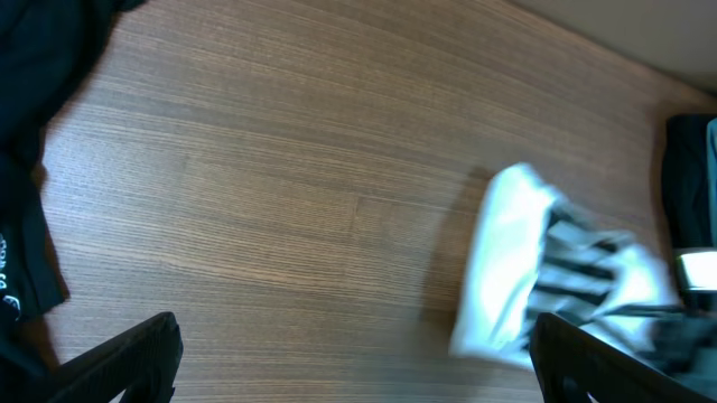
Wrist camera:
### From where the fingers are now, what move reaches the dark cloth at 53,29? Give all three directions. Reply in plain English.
23.5 centimeters to the left, 7.0 centimeters up and 23.5 centimeters forward to reach the dark cloth at 53,29.

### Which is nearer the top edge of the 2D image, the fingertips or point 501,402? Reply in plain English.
The fingertips are nearer the top of the 2D image than point 501,402.

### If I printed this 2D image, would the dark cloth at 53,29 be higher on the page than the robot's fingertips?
Yes.

